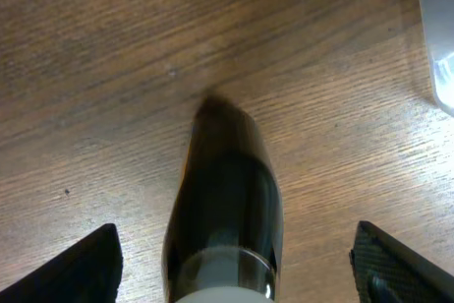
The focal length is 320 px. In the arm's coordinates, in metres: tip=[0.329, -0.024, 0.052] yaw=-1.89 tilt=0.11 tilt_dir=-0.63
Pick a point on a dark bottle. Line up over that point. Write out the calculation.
Dark bottle: pixel (222, 253)
Where the gripper would land: (234, 150)
Offset right in the image: about -0.004 m
Offset up in the image: about 0.012 m, ignoring height (the point only appears below the landing spot because of the viewpoint)
Image right, in the arm's axes = (cos(yaw), sin(yaw)) = (cos(-1.89), sin(-1.89)) = (-0.314, -0.949)
Image up, in the arm's axes = (-sin(yaw), cos(yaw)) = (0.949, -0.314)
Move = offset right * image right + offset up * image up = -0.004 * (-0.314, -0.949) + 0.012 * (0.949, -0.314) = (0.013, 0.000) m
Target = tip + move = (0.329, -0.024) + (0.013, 0.000) = (0.342, -0.024) m
Distance to move = sqrt(0.013^2 + 0.000^2) = 0.013 m
Lined up to begin with (within 0.02 m)? 0.013 < 0.02, so yes
